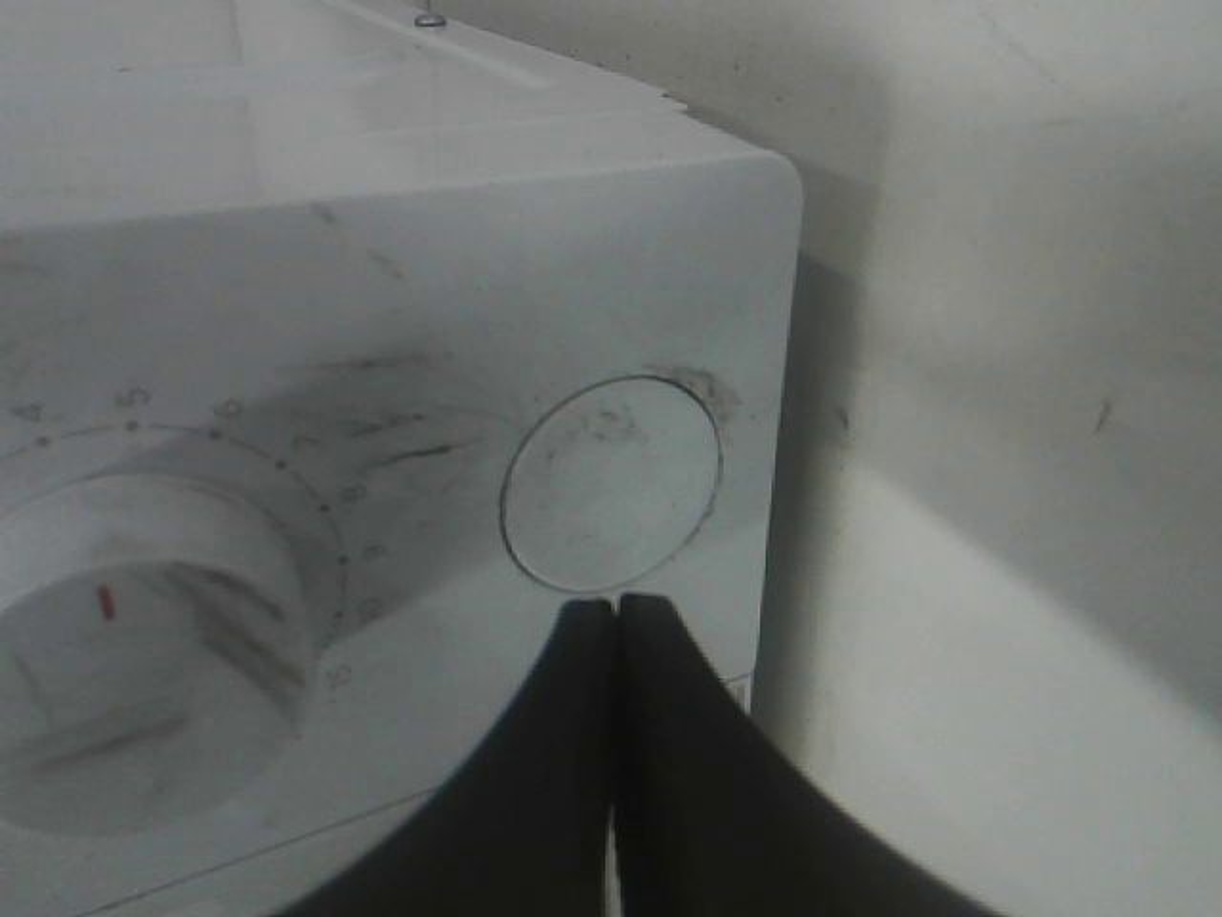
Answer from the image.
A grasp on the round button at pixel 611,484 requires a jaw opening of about 3.5 cm.
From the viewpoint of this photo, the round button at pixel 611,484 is 13.7 cm away.
